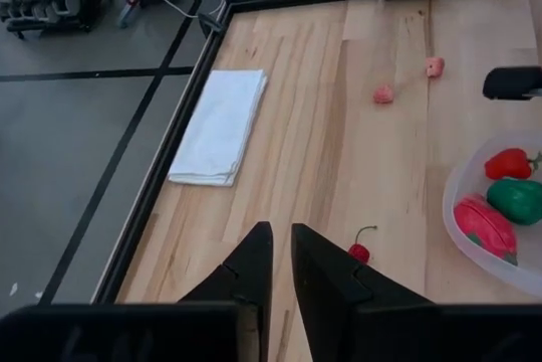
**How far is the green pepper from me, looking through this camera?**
0.330m

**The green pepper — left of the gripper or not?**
No

